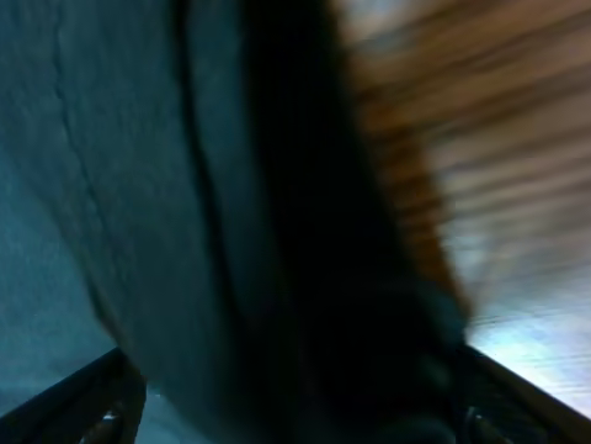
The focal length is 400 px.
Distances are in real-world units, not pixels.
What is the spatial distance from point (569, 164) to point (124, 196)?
0.079 meters

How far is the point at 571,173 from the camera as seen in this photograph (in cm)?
6.3

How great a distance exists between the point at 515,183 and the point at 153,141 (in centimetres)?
6.2

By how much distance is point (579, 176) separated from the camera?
63mm

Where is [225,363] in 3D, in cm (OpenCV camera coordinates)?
(-1.7, 3.5, 9.9)

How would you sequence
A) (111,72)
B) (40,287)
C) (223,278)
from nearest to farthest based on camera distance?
1. (111,72)
2. (223,278)
3. (40,287)

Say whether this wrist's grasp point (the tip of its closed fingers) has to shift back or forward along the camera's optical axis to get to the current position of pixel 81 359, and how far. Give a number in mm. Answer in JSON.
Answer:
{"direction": "forward", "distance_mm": 27}

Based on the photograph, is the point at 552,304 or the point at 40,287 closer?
the point at 552,304

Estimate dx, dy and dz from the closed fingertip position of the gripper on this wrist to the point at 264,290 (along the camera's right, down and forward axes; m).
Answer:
(-0.006, -0.020, -0.011)

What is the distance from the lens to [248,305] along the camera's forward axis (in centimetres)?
8.7

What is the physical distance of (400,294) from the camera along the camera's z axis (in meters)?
0.082

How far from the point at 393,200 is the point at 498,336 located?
45 mm

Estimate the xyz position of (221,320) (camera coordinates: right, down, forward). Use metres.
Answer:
(-0.017, 0.022, 0.091)

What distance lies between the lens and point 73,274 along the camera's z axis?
9.7cm

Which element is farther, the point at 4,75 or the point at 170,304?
the point at 170,304

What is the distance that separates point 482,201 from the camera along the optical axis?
2.73 inches

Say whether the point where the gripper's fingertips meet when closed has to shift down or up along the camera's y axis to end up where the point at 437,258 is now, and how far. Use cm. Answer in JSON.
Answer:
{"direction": "up", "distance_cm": 2.7}

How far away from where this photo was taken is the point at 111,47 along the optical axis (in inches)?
2.41

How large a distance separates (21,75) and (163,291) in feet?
0.164

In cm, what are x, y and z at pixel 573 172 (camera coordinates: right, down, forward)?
(4.4, -0.8, 6.3)

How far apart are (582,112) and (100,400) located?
0.094 metres

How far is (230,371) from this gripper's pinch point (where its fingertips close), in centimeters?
1.7

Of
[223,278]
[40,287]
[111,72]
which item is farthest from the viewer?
[40,287]

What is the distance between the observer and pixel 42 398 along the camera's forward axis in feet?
0.214

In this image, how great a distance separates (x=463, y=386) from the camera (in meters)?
0.085

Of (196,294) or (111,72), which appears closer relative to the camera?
(111,72)

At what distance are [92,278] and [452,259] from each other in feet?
0.269
